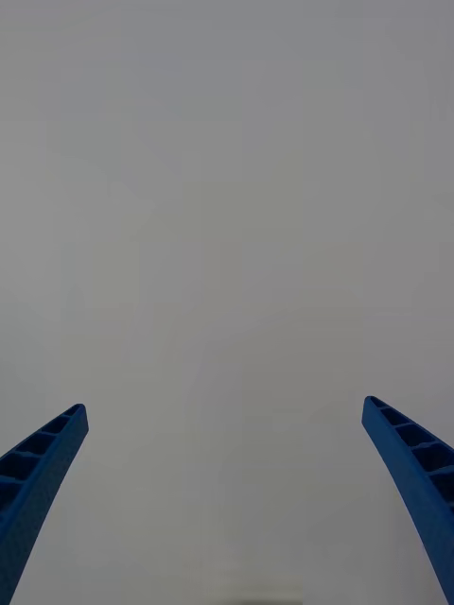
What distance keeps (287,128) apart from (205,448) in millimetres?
322

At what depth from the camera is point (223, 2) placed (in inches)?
14.91

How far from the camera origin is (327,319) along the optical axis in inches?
13.92

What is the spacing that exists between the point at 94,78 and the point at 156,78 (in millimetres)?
68

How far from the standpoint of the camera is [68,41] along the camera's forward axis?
39.2 centimetres

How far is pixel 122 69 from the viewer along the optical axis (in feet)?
1.264

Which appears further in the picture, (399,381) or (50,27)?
(50,27)

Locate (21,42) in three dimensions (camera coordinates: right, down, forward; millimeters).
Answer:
(-219, -280, 394)

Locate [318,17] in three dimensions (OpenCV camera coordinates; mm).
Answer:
(93, -288, 370)

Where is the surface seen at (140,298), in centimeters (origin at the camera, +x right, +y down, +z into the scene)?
(-8.6, -0.5, 37.4)

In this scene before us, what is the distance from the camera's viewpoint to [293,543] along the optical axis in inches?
13.50

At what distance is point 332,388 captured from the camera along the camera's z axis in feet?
1.145

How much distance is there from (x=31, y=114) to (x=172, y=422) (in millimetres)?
354

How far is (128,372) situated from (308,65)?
0.356 meters

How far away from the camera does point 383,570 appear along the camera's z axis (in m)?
0.336

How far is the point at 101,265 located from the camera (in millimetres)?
380

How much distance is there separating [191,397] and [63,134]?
304 millimetres

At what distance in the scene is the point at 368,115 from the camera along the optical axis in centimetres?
35.6

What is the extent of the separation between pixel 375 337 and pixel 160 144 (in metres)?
0.287
